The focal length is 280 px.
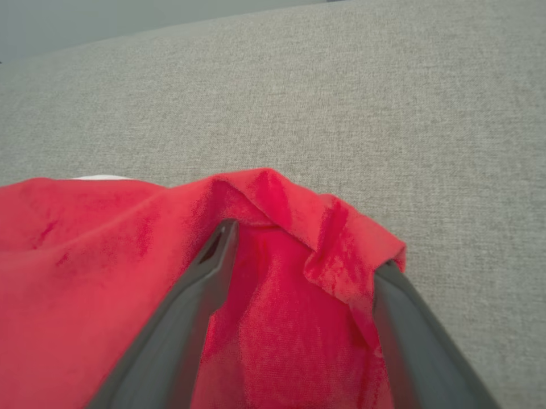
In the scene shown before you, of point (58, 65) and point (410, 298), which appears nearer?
point (410, 298)

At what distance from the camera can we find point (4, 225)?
16.7 centimetres

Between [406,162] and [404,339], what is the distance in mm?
98

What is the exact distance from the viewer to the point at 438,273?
117mm

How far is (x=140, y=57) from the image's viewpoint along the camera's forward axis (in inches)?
9.52

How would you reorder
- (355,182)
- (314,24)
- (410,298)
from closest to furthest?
(410,298), (355,182), (314,24)

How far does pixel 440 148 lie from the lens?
0.137 metres

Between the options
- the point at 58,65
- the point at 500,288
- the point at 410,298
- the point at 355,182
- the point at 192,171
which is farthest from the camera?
the point at 58,65

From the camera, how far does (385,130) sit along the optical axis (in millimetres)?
149

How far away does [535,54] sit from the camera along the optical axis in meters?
0.147

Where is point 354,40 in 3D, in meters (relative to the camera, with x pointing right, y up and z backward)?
(0.055, 0.110, -0.186)

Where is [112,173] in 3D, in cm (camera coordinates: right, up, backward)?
(-10.6, 2.0, -18.7)

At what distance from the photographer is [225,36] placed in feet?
0.739

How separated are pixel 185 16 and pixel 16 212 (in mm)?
563

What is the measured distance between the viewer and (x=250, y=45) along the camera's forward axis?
21.0 cm

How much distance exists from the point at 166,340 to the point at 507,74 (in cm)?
20.1

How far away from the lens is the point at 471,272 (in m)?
0.114

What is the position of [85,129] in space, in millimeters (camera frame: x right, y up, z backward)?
(-143, 57, -214)

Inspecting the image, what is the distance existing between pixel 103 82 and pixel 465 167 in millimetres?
272

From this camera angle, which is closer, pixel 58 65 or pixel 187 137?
pixel 187 137

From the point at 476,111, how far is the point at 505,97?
18 millimetres

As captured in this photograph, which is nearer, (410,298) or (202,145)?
(410,298)

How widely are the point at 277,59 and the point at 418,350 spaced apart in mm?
191
